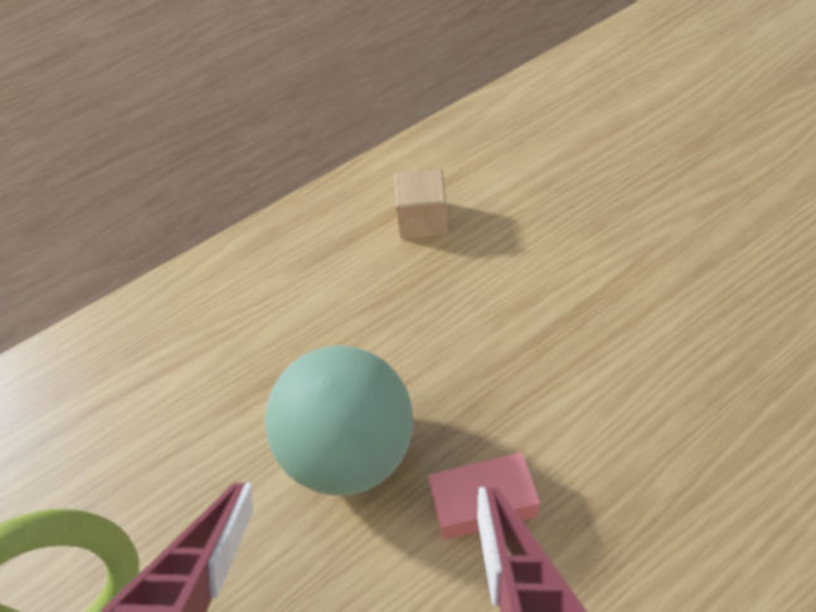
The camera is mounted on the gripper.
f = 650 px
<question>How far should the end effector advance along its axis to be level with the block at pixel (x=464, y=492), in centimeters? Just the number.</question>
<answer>8</answer>
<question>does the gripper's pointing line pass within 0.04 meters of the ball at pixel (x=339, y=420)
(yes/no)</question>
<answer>yes</answer>
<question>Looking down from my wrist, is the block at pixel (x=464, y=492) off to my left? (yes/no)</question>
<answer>no</answer>
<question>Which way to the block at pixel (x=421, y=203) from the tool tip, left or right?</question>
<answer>right</answer>
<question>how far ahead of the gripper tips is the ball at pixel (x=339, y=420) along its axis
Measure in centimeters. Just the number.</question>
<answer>7</answer>
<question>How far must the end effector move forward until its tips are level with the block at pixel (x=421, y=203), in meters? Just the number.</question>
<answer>0.19</answer>
